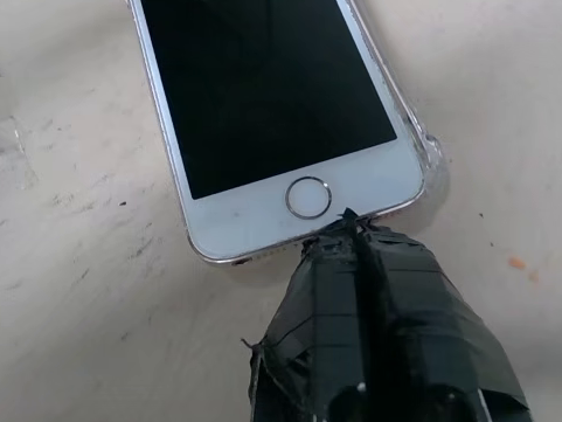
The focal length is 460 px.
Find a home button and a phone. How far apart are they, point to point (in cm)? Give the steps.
Home button: pixel (307, 195), depth: about 11.1 cm
Phone: pixel (286, 135), depth: about 11.6 cm
Gap in the image plane: about 1.6 cm
Depth gap = 11.6 - 11.1 = 0.5 cm
Distance = sqrt(gap in the image plane^2 + depth gap^2) = sqrt(1.6^2 + 0.5^2) = 1.7 cm
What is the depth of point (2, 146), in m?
0.132
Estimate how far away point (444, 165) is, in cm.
12.3
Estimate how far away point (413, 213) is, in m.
0.118
